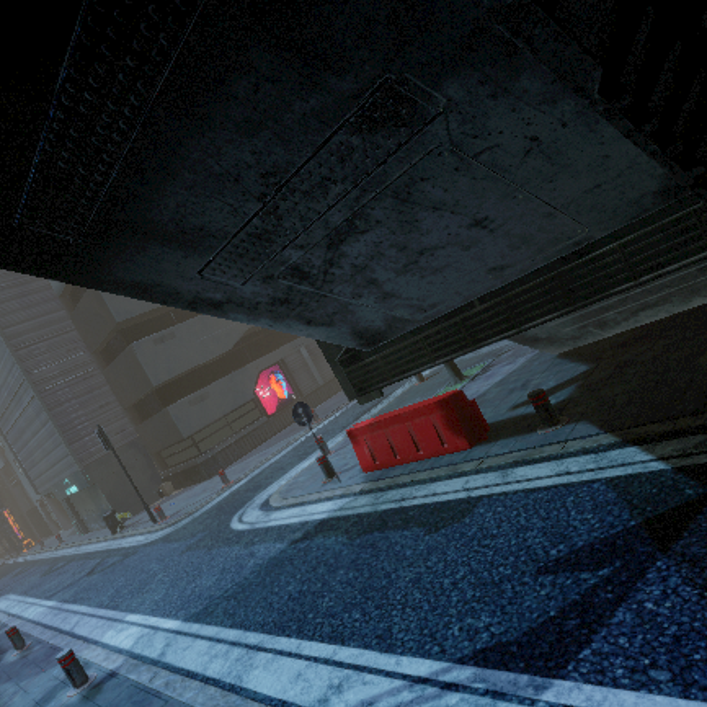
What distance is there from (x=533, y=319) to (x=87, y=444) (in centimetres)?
2114

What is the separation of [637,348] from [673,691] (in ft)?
24.0

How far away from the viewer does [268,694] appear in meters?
4.75

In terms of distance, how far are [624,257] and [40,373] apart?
22811 millimetres

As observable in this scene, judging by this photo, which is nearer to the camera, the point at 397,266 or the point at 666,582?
the point at 666,582

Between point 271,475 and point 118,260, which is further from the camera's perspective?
point 271,475

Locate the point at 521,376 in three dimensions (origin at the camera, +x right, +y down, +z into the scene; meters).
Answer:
(3.47, 0.53, 11.58)

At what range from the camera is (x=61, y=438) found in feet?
68.7

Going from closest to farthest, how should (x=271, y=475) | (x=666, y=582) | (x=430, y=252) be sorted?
(x=666, y=582), (x=430, y=252), (x=271, y=475)

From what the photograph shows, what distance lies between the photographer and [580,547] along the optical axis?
15.8 feet

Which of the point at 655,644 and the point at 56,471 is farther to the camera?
the point at 56,471

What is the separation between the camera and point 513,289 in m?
6.41

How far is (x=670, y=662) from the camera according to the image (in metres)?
3.28

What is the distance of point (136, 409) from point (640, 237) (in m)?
22.6

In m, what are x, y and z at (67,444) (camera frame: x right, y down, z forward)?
(-12.40, 3.95, 21.01)

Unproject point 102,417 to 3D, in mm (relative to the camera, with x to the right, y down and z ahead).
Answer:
(-11579, 2918, 22574)

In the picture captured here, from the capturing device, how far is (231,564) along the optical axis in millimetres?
9028

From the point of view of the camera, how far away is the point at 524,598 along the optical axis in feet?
14.6

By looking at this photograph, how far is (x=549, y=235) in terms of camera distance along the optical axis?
5.55 m

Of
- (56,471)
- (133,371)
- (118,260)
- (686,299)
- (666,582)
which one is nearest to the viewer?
(666,582)

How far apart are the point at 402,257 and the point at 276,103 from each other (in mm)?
2337

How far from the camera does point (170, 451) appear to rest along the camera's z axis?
23.1 m

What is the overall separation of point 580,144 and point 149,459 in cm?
2314
